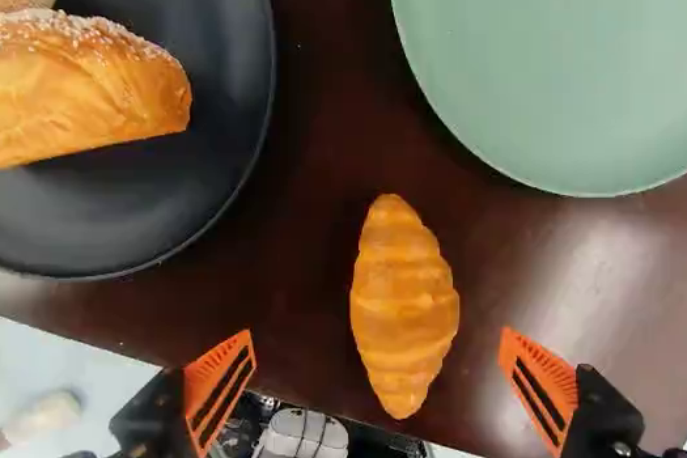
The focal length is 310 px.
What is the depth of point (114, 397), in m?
1.006
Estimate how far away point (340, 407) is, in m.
0.235
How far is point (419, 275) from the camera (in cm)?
17.7
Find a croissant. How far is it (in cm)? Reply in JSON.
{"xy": [403, 297], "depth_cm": 17.5}
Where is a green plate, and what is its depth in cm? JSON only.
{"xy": [592, 71], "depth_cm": 19.3}
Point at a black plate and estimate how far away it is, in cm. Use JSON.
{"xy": [106, 212], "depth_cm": 19.3}
